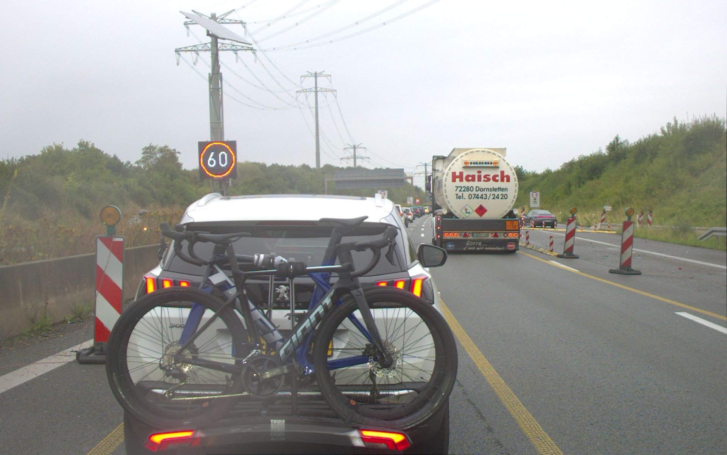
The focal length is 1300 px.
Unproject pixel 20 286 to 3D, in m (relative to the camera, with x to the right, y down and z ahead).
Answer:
(-3.84, 0.72, 14.63)

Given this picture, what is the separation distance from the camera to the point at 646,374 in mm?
11702

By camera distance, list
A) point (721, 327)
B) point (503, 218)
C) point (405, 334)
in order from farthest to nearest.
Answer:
point (503, 218) → point (721, 327) → point (405, 334)

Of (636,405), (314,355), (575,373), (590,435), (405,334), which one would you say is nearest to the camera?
(314,355)

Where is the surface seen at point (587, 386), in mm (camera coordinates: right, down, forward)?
(1929, 1386, 11085)

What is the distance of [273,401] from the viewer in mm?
6035

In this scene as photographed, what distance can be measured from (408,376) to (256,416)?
2.64ft

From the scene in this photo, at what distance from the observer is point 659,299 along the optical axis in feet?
69.0

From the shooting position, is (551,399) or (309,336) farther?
(551,399)

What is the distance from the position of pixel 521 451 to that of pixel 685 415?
195 centimetres

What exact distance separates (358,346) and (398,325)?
234 mm

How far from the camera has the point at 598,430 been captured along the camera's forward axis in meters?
8.83

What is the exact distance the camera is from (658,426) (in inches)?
354

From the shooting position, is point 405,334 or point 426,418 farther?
point 405,334

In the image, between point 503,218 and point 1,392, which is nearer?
point 1,392

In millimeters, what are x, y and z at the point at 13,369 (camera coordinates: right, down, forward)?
(-3173, 1324, 11838)

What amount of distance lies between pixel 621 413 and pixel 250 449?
14.6ft

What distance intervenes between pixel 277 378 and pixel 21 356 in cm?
750

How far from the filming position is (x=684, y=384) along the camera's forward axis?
11.1m

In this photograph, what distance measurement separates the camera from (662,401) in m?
10.1

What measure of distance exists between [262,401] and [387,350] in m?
0.73

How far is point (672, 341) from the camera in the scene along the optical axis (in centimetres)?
1461

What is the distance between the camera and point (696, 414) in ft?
31.1
